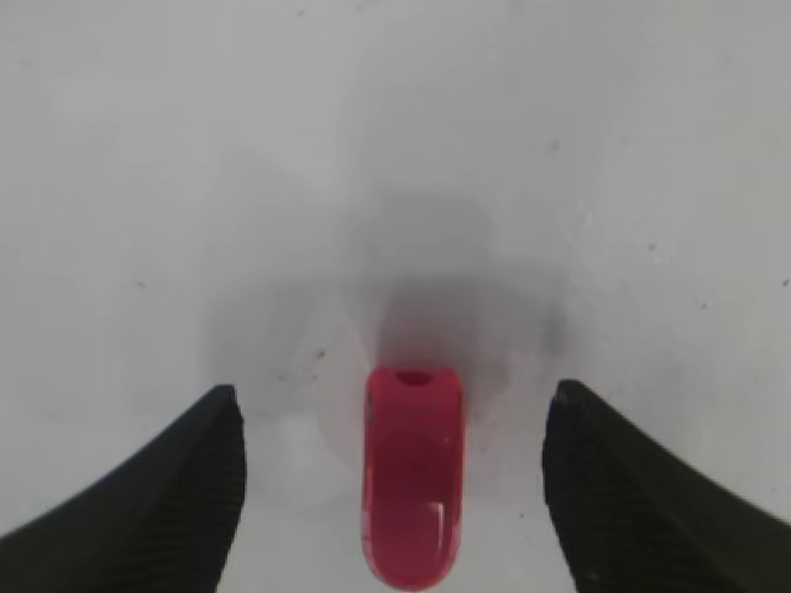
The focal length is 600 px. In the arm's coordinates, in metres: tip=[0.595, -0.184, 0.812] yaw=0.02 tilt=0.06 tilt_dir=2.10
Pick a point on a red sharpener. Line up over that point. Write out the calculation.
Red sharpener: pixel (413, 404)
Spot straight below the gripper: (392, 402)
Error right in the image ≈ 0.004 m
Error up in the image ≈ 0.001 m
Image right, in the arm's axes = (cos(yaw), sin(yaw)) = (cos(0.02), sin(0.02)) = (1.000, 0.020)
Image up, in the arm's axes = (-sin(yaw), cos(yaw)) = (-0.020, 1.000)
Move = error right · image right + error up · image up = 0.004 · (1.000, 0.020) + 0.001 · (-0.020, 1.000) = (0.004, 0.001) m
New position = tip + move = (0.595, -0.184) + (0.004, 0.001) = (0.599, -0.183) m
Distance to move = √(0.004² + 0.001²) = 0.004 m
Lined up already (within 0.02 m)? 0.004 < 0.02, so yes
